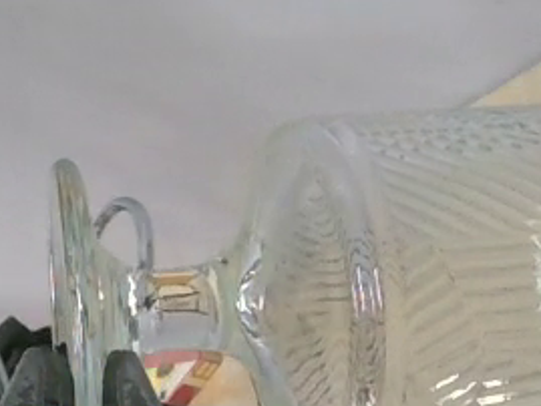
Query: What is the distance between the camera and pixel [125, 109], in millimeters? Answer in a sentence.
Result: The camera sees pixel [125, 109] at a depth of 607 mm.
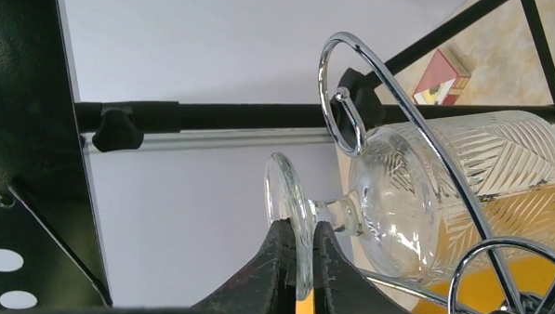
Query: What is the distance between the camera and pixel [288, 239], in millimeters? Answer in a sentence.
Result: The camera sees pixel [288, 239] at a depth of 119 mm.
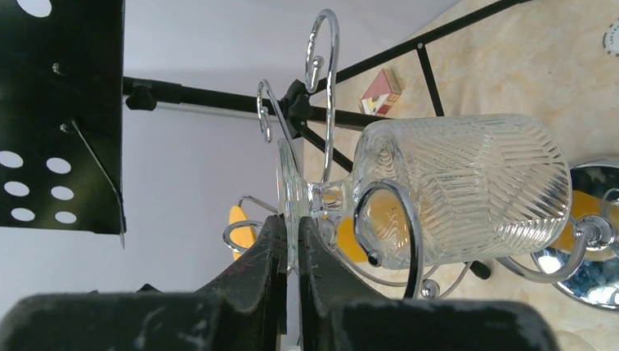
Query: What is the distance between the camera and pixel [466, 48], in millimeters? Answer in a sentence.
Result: The camera sees pixel [466, 48] at a depth of 521 mm.
